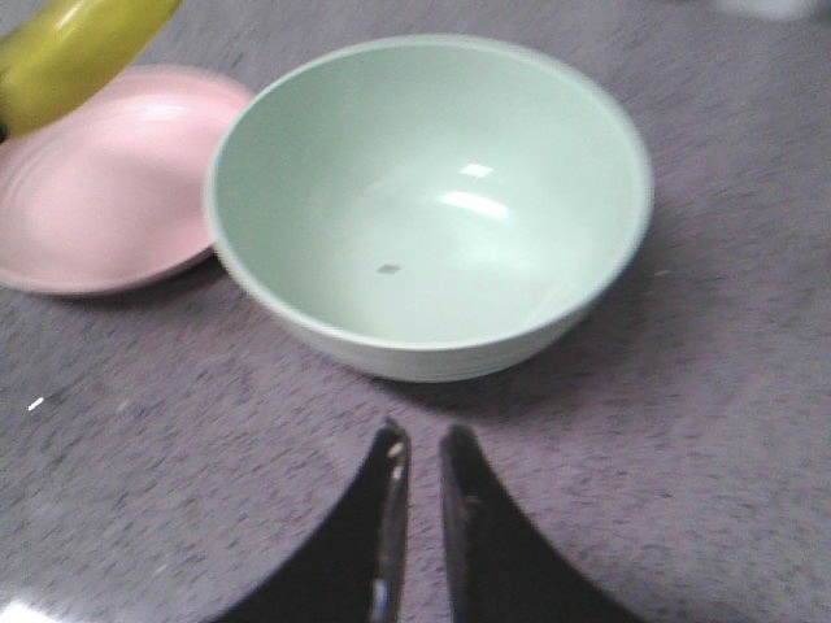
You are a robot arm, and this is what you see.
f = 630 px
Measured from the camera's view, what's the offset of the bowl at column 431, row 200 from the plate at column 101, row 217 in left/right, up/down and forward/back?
right by 20.4 centimetres / up by 0.8 centimetres / back by 1.8 centimetres

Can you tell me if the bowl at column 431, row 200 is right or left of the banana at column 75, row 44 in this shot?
right

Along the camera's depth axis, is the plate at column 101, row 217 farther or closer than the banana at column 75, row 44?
farther

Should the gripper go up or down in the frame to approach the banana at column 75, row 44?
up

